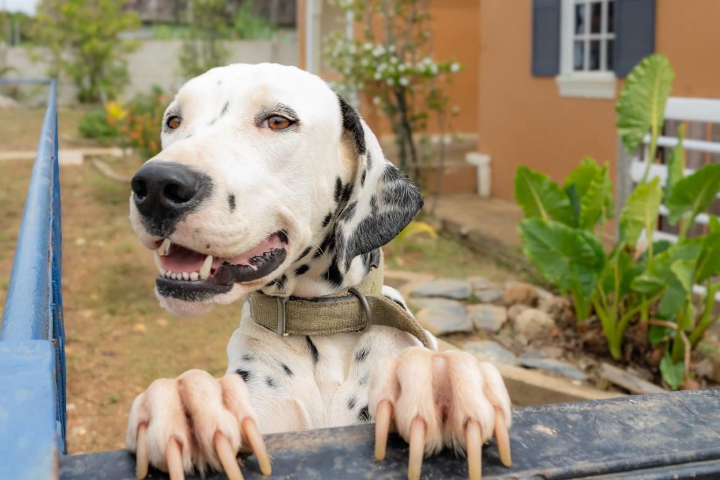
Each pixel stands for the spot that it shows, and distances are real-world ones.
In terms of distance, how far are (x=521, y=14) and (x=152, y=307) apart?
5566mm

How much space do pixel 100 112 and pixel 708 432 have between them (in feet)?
64.8

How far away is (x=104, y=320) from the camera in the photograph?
6.68 metres

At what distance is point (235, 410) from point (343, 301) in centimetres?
80

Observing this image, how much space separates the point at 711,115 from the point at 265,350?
5474 mm

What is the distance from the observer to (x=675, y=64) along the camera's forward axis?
784 centimetres

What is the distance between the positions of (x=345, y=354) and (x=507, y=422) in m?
0.88

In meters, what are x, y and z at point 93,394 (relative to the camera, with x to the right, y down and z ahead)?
(-1.48, 0.86, 5.29)

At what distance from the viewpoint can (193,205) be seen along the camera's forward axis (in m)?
1.75

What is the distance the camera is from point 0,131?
1969 cm

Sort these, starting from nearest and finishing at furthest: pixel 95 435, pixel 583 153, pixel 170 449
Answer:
pixel 170 449
pixel 95 435
pixel 583 153

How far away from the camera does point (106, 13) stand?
2468 centimetres

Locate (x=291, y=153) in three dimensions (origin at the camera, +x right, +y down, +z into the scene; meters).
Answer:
(-0.15, -0.18, 2.01)

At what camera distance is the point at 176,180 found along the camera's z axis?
5.65 ft

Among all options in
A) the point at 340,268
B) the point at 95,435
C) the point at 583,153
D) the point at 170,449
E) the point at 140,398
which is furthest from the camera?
the point at 583,153

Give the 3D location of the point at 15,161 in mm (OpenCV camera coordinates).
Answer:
(-5534, -1258, 15147)

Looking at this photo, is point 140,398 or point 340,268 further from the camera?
point 340,268

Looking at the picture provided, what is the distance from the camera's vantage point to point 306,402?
2.01 meters

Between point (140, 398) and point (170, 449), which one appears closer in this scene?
point (170, 449)

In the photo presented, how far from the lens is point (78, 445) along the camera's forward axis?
4596 mm

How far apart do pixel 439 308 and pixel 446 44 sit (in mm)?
7469

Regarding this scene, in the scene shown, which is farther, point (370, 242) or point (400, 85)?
point (400, 85)

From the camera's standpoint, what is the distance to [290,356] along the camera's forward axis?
2053 millimetres
